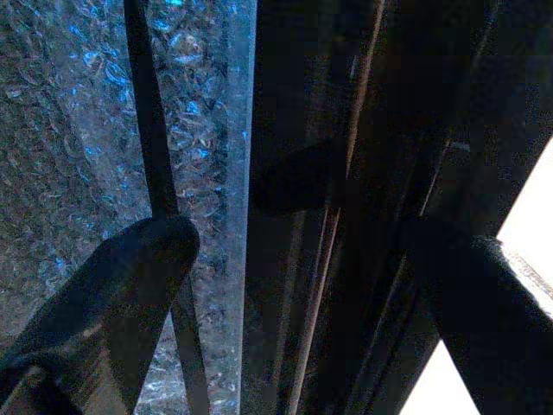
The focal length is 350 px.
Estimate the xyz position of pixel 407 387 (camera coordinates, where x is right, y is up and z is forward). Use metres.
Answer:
(0.054, -0.075, 0.143)

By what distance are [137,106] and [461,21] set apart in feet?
0.287

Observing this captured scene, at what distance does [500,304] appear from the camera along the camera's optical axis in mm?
64

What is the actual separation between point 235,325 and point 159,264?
0.089m

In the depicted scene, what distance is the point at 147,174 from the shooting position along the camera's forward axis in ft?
0.372

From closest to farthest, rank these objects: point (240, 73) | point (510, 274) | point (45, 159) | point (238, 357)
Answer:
point (510, 274), point (240, 73), point (45, 159), point (238, 357)

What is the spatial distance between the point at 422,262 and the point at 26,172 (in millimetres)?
141

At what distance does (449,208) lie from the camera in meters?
0.100

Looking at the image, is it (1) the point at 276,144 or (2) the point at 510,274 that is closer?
(2) the point at 510,274

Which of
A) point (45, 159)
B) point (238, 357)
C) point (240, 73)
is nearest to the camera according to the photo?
point (240, 73)

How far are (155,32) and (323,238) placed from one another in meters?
0.080

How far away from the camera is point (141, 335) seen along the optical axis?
0.225ft

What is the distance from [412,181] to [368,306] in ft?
0.176

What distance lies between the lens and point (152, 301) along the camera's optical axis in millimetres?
74

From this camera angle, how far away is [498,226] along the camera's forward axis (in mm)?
94

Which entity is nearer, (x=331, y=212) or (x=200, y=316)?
(x=331, y=212)

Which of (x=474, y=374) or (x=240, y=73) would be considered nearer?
(x=474, y=374)

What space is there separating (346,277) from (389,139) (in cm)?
5.4

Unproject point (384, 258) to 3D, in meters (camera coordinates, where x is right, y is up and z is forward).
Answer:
(0.037, -0.019, 0.120)

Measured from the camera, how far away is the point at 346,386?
0.163m

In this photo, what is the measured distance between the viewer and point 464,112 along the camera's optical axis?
0.290 ft

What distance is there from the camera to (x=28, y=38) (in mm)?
104

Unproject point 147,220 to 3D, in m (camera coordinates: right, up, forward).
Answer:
(-0.032, -0.004, 0.086)
